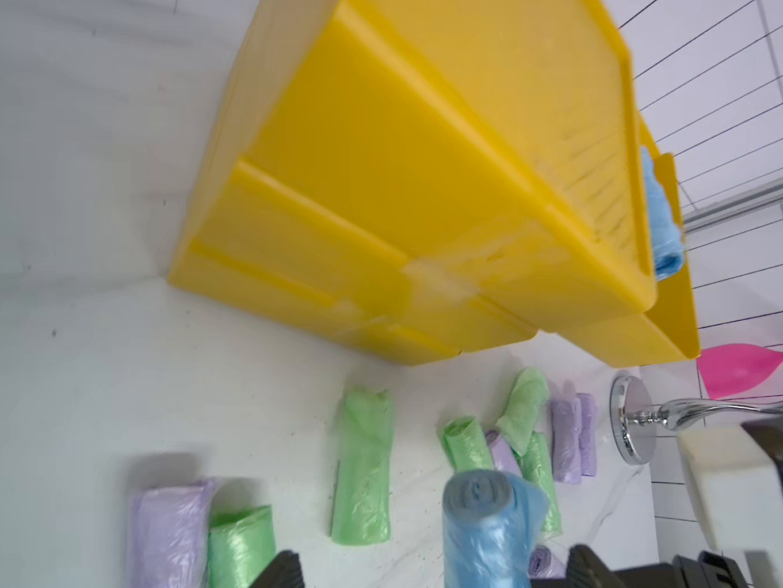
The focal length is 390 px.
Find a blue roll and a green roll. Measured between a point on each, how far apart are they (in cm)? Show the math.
Blue roll: pixel (496, 508), depth ≈ 15.6 cm
Green roll: pixel (366, 426), depth ≈ 29.4 cm
Offset across the image ≈ 7.2 cm
Depth offset = 29.4 - 15.6 = 13.8 cm
Total distance = √(offset across the image² + depth offset²) = √(7.2² + 13.8²) = 15.6 cm
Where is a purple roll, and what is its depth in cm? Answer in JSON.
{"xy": [166, 565], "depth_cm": 20.4}
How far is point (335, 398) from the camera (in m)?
0.317
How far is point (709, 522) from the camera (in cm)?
12.0
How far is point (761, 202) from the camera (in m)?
0.726
